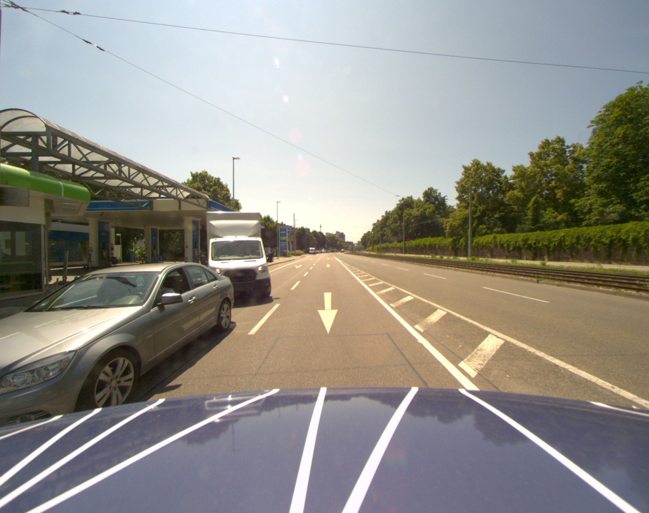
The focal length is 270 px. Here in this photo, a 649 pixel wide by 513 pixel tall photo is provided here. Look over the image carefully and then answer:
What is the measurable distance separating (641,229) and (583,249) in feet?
13.9

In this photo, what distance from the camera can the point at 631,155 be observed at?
2035cm

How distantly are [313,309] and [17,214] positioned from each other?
984 cm

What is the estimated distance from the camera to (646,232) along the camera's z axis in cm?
1784

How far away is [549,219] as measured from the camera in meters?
29.9

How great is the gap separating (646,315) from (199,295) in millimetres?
10072

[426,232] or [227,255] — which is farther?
[426,232]

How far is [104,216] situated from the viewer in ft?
77.5

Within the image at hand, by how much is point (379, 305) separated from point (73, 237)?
35353 millimetres

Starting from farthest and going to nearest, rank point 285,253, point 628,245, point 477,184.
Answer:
point 285,253 → point 477,184 → point 628,245

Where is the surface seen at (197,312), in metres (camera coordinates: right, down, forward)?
(-2.05, 0.89, 4.34)

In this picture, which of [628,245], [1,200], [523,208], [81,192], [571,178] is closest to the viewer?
[1,200]

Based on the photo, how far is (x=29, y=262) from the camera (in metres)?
12.8

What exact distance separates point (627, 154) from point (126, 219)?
43.0 m

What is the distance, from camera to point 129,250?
144 feet

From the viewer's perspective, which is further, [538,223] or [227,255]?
[538,223]

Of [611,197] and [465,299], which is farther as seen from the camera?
[611,197]

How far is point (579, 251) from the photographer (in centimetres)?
2281

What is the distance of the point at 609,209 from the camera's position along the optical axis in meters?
21.8

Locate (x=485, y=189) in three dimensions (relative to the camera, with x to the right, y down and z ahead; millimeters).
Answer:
(25386, -10578, 42353)

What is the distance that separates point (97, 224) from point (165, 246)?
2919cm

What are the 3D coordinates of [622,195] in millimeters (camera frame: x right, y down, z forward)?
(24949, -5068, 22553)

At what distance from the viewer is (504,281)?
13323 millimetres
